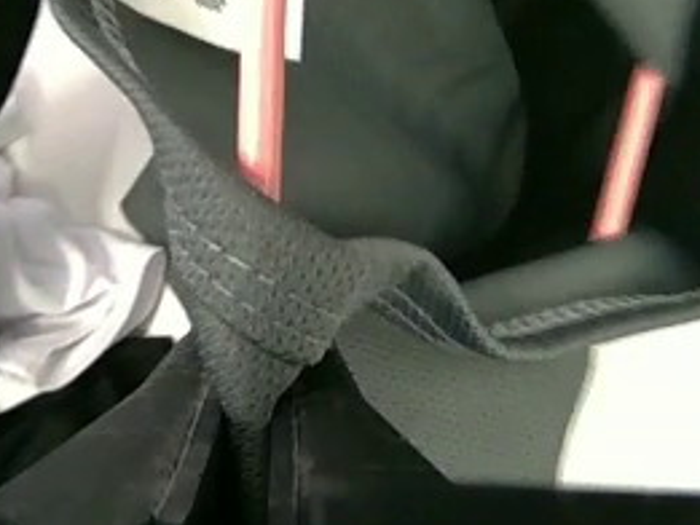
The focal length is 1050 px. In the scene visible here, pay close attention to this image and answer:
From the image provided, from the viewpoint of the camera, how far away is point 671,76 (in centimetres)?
17.6

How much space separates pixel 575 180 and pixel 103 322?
0.345 metres

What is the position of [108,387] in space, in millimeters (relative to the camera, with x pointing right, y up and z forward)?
(-113, -58, 487)

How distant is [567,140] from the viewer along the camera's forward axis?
0.194 metres

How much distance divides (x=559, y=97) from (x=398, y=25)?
48 mm

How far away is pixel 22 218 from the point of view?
1.609 ft

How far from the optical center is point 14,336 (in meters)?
0.483

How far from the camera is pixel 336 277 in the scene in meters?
0.107

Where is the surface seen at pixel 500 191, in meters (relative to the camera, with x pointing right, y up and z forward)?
(0.027, 0.013, 0.190)

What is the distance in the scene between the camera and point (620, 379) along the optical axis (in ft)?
1.550

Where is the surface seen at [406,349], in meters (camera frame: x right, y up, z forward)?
(0.007, -0.012, 0.143)

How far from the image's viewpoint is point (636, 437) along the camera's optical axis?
0.470m

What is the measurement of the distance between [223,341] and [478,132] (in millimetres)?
88

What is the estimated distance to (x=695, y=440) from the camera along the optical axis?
1.527 ft

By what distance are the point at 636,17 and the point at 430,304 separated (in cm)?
6.7

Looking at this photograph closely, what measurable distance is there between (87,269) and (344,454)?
0.425 m

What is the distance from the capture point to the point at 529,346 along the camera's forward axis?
0.509 ft

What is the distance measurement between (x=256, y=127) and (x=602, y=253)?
0.079 m
